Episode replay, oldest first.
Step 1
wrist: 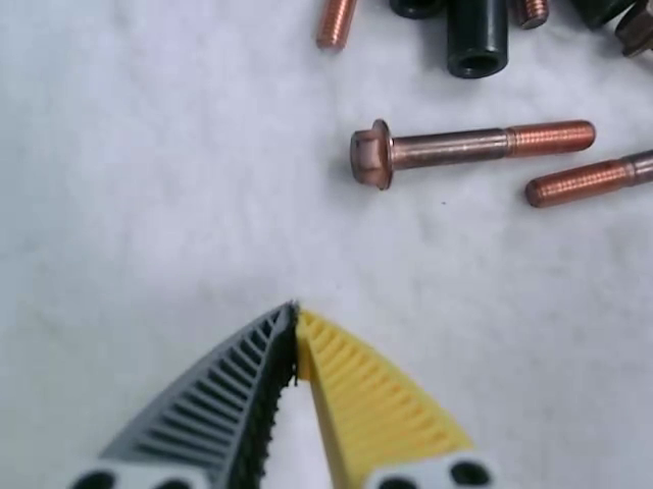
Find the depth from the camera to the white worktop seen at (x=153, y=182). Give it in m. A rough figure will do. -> 0.14 meters
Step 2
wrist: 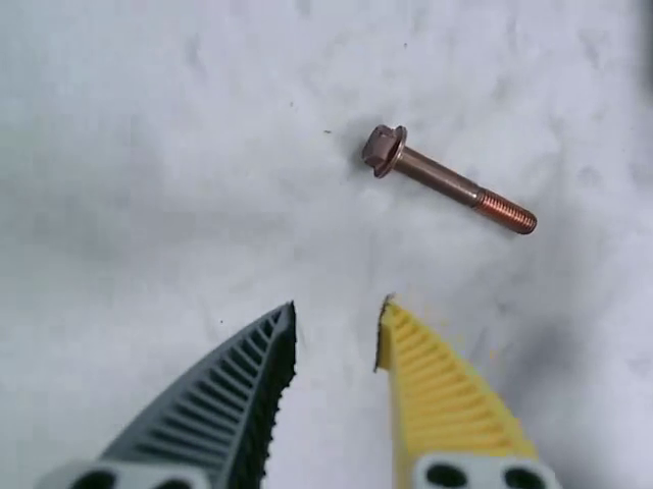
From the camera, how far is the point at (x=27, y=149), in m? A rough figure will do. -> 0.17 meters
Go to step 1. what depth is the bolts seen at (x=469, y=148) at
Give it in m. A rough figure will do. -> 0.14 meters
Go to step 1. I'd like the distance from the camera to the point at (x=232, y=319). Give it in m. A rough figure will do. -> 0.14 meters
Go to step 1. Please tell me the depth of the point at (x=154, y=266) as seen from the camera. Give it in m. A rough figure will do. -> 0.14 meters
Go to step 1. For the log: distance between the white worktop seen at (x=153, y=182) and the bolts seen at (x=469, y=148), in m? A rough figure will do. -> 0.10 meters
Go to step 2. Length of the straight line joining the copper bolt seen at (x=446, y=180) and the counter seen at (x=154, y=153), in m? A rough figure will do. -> 0.11 meters
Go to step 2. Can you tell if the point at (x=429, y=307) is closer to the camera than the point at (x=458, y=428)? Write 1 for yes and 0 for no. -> 0
